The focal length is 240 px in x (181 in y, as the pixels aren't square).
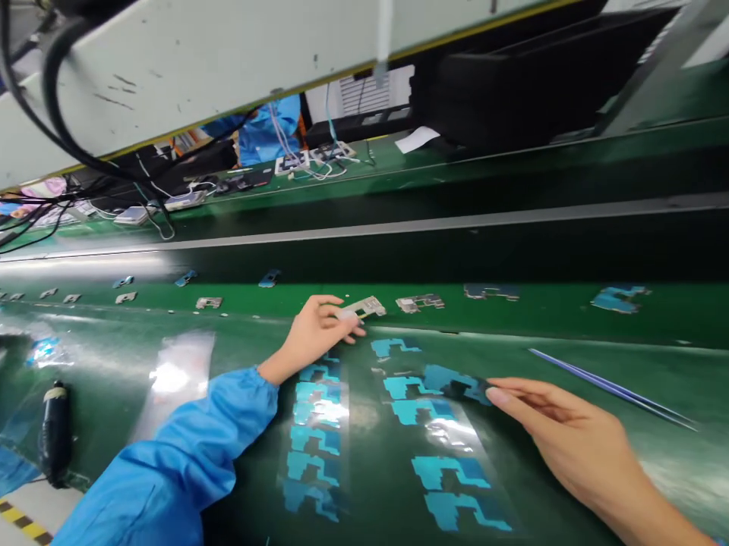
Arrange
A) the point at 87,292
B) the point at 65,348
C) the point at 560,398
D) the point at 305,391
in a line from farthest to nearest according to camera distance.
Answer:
the point at 87,292
the point at 65,348
the point at 305,391
the point at 560,398

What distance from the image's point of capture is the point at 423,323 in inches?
17.69

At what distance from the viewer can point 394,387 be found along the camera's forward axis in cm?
37.1

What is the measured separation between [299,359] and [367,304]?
0.469ft

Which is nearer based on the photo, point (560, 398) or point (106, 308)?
point (560, 398)

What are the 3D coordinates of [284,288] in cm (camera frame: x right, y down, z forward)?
(-17.5, 4.8, 52.6)

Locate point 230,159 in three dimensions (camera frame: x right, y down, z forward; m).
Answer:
(-0.844, -0.997, 1.409)

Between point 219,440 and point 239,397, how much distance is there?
6.0cm

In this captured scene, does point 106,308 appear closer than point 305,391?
No

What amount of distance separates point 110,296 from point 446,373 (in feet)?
2.839

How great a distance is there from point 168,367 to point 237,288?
264 millimetres

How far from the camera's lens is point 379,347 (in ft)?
1.348

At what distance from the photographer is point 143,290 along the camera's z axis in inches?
21.40

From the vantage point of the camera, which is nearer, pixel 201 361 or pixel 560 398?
pixel 560 398

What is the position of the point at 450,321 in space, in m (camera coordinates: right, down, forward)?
(0.126, 0.102, 0.454)

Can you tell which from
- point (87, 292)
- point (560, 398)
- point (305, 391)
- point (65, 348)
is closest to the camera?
point (560, 398)

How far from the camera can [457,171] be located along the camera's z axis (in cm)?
79.3

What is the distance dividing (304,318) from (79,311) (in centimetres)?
76.6

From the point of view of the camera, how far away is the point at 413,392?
369 mm

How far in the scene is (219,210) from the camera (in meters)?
0.874

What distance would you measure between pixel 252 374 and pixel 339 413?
0.463 feet

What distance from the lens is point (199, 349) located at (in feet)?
1.309

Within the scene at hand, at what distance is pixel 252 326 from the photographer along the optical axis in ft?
1.442
